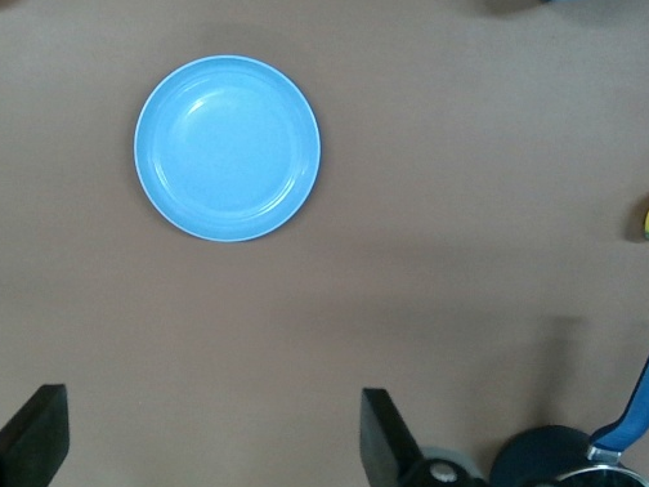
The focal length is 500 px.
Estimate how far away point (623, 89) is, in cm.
54.6
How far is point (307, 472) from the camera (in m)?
0.640
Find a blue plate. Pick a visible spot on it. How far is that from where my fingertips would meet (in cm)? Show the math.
Where the fingertips would meet: at (219, 400), depth ≈ 16.4 cm
Blue plate: at (227, 138), depth ≈ 54.7 cm
Forward = object depth − fingertip depth = 54.7 − 16.4 = 38.3 cm
Right of the fingertips ≈ -1.6 cm
Down from the fingertips ≈ -14.7 cm
Distance = √(forward² + right² + down²) = √(38.3² + (-1.6)² + (-14.7)²) = 41.1 cm
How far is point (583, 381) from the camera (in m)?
0.618
